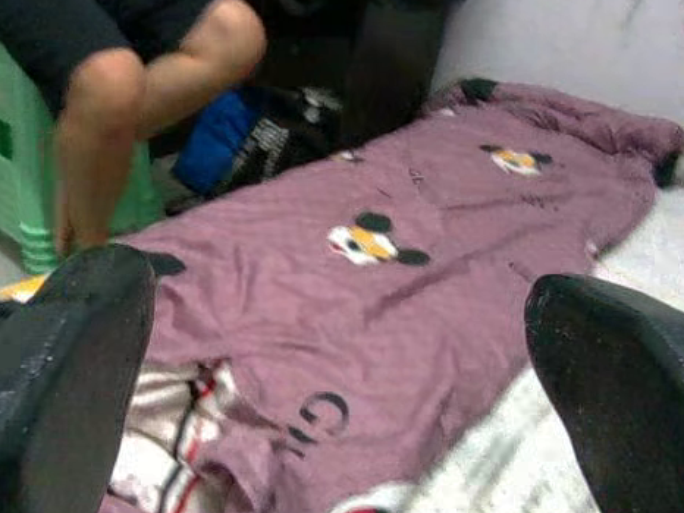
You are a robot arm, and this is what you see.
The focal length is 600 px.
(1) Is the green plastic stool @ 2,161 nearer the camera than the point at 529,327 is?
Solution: no
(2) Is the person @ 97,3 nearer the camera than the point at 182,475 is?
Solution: no
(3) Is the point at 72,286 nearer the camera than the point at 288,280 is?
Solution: yes
